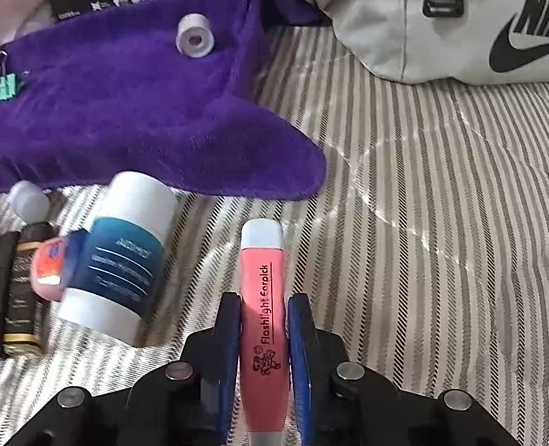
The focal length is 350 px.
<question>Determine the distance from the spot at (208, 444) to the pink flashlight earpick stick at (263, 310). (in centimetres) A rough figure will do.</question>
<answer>About 6cm.</answer>
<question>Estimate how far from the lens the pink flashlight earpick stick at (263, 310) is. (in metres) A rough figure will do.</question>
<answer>About 0.12m.</answer>
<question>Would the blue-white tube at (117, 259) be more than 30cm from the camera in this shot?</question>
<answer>No.</answer>
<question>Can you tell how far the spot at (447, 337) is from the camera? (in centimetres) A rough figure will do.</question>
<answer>About 14cm.</answer>
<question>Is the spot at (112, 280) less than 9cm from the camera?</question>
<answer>No.</answer>
